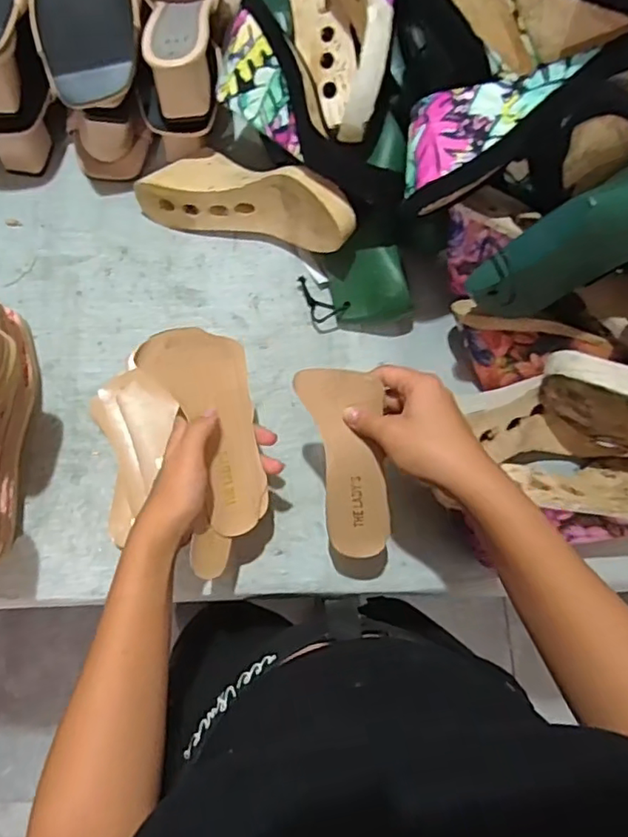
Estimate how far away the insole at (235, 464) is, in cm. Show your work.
Endpoints: (165, 330), (257, 524)
Actual span ≈ 17.1 cm
Span in the image = √((257 − 165)² + (524 − 330)²) = 215 px
Focal length ≈ 570 px
Depth = focal length × actual span ÷ span in the image = 570 × 17.1 ÷ 215 = 45.3 cm
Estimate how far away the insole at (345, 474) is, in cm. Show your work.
Endpoints: (339, 369), (348, 558)
Actual span ≈ 14.9 cm
Span in the image = √((348 − 339)² + (558 − 369)²) = 189 px
Depth = focal length × actual span ÷ span in the image = 570 × 14.9 ÷ 189 = 44.9 cm
